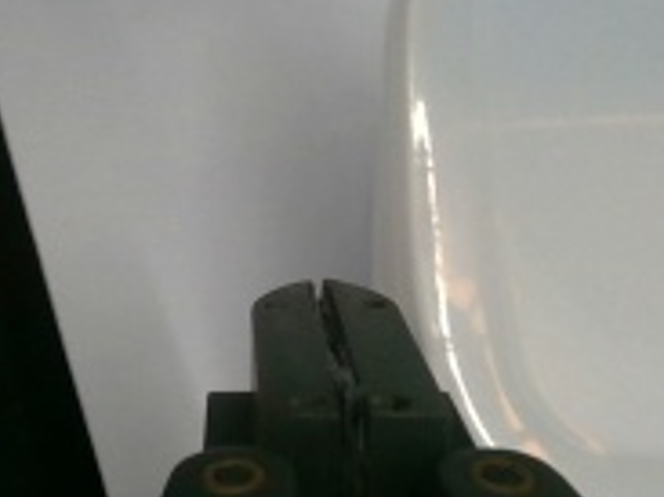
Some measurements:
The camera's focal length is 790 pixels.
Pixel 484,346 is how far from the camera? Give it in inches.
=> About 7.2 inches.
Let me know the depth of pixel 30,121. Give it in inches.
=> I'd say 7.5 inches.
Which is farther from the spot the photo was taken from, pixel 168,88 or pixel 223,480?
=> Pixel 168,88 sits farther back.
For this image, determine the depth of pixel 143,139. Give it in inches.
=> The camera is 7.5 inches from pixel 143,139.
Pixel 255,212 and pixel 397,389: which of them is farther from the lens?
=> Pixel 255,212 is further away.
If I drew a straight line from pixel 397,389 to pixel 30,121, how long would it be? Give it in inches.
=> Somewhere around 5.6 inches.
